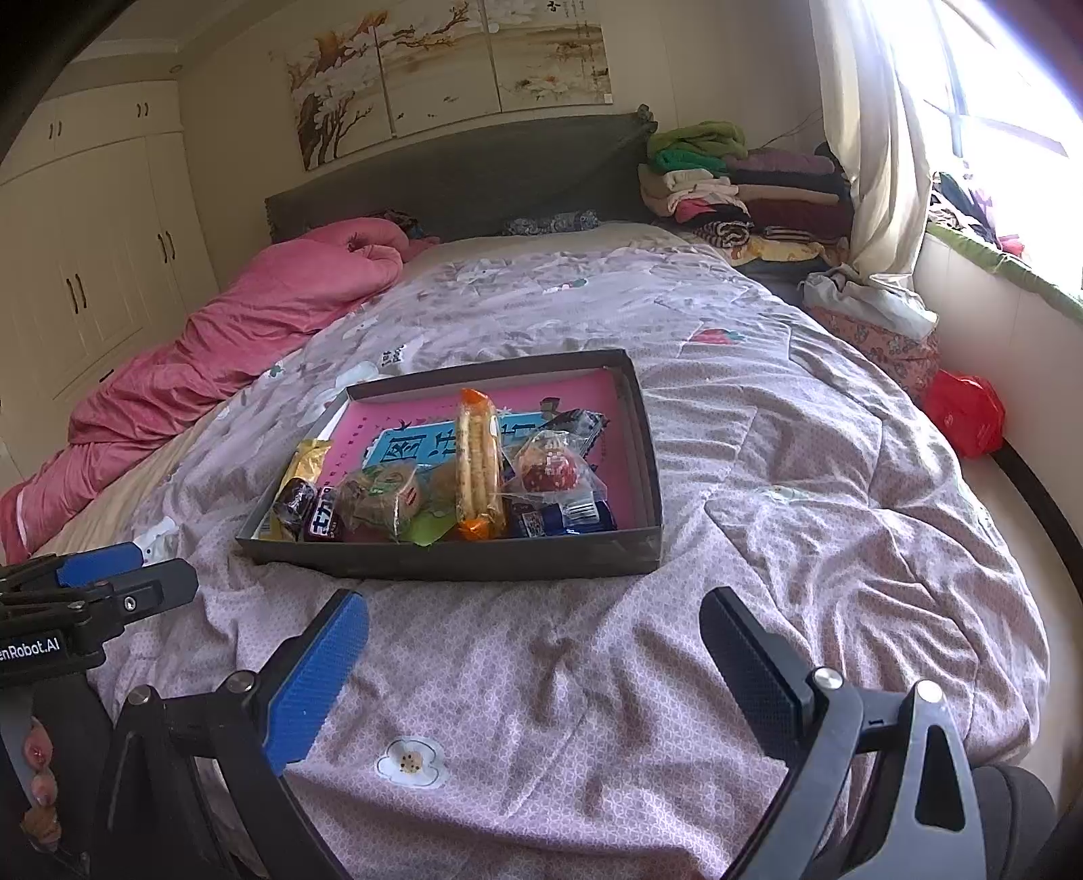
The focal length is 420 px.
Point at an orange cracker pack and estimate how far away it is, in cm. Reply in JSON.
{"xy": [477, 466], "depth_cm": 23.2}
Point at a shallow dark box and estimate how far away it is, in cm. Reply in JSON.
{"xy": [473, 558], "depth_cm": 22.5}
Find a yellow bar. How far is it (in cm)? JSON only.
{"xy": [307, 458], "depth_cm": 31.3}
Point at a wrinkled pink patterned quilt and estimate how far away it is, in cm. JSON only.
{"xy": [778, 541], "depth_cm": 22.1}
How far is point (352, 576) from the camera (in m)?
0.25
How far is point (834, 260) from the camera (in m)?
1.17
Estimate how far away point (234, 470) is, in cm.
36.7
